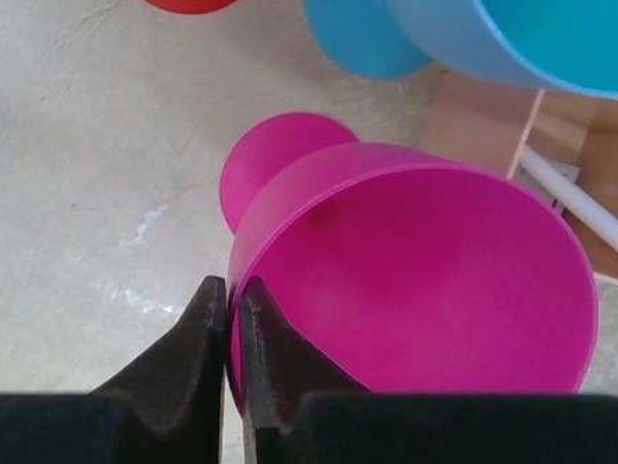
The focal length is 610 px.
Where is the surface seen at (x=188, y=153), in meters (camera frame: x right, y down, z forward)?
(-0.057, -0.037, 0.280)

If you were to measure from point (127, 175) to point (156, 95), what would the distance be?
0.04m

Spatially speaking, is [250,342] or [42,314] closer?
[250,342]

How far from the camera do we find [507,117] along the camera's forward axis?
22.7cm

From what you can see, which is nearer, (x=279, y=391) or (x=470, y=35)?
(x=279, y=391)

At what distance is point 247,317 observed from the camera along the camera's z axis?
0.11 metres

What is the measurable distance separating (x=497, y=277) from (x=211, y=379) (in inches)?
4.02

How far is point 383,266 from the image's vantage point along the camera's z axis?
0.611ft

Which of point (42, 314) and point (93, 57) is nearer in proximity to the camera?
point (93, 57)

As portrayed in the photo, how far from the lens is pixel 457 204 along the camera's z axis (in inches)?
6.43

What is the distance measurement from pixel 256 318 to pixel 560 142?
246mm

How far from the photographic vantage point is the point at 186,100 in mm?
274

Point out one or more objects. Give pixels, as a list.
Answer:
- magenta plastic wine glass (415, 257)

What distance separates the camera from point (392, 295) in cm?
18.4

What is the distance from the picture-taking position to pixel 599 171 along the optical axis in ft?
0.98

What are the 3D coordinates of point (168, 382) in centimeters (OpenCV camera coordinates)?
(-1.9, 2.1, 8.2)

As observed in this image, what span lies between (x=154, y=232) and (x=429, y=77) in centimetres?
15.1

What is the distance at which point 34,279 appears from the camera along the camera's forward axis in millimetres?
279
